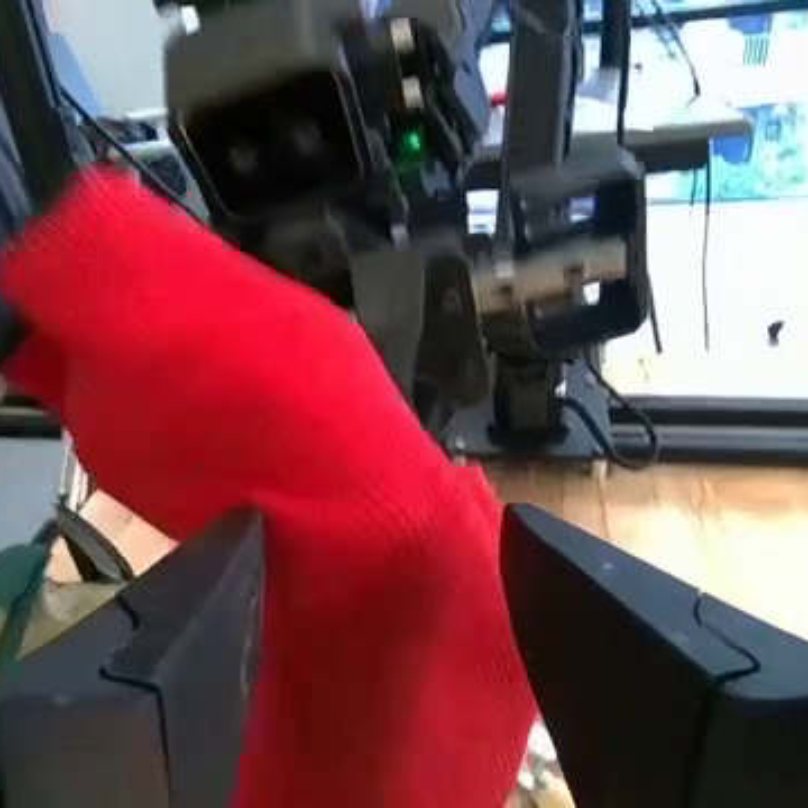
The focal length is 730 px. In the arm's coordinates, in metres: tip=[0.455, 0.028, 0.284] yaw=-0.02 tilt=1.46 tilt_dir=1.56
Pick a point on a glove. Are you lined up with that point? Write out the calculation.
Glove: at (265, 427)
Where the gripper would land, going straight down: (398, 550)
Offset right in the picture ≈ -0.018 m
Offset up in the picture ≈ 0.006 m
Picture right, in the arm's axes = (cos(yaw), sin(yaw)) = (cos(-0.02), sin(-0.02)) = (1.000, -0.020)
Picture up, in the arm's axes = (-sin(yaw), cos(yaw)) = (0.020, 1.000)
Move = offset right × picture right + offset up × picture up = -0.018 × (1.000, -0.020) + 0.006 × (0.020, 1.000) = (-0.018, 0.006) m
New position = tip + move = (0.455, 0.028) + (-0.018, 0.006) = (0.437, 0.034) m
Length of the move = √((-0.018)² + 0.006²) = 0.019 m
Lined up (within 0.02 m)? 0.019 < 0.02, so yes
